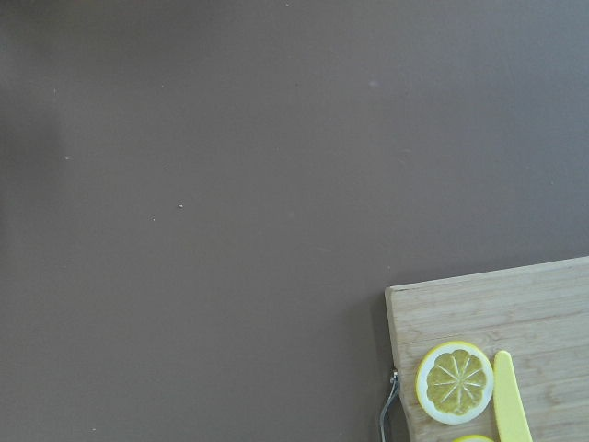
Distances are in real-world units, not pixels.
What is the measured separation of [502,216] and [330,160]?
0.144 m

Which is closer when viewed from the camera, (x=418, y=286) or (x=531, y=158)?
(x=418, y=286)

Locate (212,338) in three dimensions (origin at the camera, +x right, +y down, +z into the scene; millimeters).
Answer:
(-62, 86, 319)

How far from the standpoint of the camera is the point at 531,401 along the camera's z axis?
317 mm

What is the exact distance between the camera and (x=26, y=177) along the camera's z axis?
1.031 feet

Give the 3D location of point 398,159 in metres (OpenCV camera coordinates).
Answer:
(0.082, -0.050, 0.336)

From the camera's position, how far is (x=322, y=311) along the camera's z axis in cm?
32.6

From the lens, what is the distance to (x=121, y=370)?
313mm

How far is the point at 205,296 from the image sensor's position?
12.60 inches

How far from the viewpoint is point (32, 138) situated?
316 mm

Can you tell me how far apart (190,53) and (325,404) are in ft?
0.937

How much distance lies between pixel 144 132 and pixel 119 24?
85mm

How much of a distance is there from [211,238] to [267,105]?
111mm

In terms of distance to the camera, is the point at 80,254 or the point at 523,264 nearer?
the point at 80,254

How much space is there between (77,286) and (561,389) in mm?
368

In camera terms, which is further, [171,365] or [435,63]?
[435,63]

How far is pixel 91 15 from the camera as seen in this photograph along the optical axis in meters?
0.323

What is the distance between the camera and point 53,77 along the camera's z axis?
319mm

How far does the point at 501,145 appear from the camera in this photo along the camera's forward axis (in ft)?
1.125

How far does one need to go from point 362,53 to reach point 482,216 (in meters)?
0.160

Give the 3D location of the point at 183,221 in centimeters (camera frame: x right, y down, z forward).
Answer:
(-8.4, -0.2, 32.1)
